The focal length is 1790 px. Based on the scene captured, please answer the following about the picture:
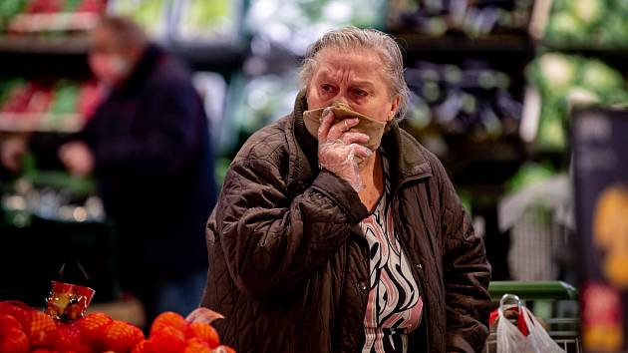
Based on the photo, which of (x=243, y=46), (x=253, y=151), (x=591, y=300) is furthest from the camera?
(x=243, y=46)

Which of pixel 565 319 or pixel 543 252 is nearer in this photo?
pixel 565 319

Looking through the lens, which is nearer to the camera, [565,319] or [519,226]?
[565,319]

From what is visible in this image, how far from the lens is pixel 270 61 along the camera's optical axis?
11.1 meters

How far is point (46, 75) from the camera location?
12.6 meters

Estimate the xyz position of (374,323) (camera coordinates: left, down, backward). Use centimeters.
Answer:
(-15, 36, -443)

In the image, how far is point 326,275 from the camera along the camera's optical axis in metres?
4.30

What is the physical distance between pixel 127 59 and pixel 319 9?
2408 millimetres

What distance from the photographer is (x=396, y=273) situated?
452 cm

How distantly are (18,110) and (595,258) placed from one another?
9772mm

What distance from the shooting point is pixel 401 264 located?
4.57m

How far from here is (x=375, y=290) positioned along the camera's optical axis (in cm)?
443

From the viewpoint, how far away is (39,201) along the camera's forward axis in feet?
36.3

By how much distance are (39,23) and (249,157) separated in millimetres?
7823

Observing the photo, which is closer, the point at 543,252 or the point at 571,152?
the point at 571,152

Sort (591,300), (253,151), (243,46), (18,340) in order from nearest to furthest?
1. (591,300)
2. (18,340)
3. (253,151)
4. (243,46)

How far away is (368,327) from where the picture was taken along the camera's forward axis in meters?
4.42

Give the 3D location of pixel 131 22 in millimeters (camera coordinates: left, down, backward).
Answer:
(957, -805, -9367)

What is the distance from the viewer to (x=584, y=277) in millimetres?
2770

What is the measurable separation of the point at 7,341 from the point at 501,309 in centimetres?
179

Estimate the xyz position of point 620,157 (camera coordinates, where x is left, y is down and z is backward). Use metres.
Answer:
(-0.48, -0.03, -2.81)

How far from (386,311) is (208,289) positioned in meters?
0.46

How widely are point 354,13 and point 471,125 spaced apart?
45.0 inches
